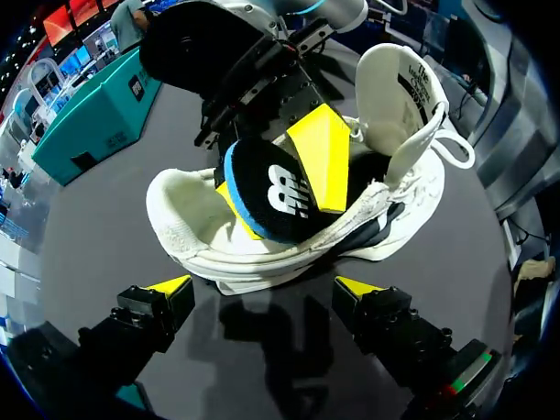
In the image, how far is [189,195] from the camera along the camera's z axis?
0.338ft

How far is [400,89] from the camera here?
75 mm

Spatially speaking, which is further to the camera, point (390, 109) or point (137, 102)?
point (137, 102)

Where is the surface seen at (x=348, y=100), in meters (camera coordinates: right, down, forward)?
(0.126, -0.198, 0.296)

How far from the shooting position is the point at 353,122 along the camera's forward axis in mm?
119

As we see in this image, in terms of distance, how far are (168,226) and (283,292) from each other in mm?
127

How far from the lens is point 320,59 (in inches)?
15.41

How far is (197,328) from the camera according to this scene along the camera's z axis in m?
0.152

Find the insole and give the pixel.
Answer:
(269,194)

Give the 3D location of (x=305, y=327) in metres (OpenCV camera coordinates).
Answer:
(0.024, 0.108, 0.154)

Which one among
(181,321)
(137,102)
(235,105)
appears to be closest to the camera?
(181,321)

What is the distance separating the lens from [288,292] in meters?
0.170

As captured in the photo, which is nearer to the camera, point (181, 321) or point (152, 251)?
point (181, 321)

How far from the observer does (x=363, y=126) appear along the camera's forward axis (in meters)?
0.117

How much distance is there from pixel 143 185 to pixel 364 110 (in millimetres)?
282

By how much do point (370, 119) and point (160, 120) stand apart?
0.366 m

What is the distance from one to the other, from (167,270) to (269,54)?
0.704 feet

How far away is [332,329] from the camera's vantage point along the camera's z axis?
0.152 m
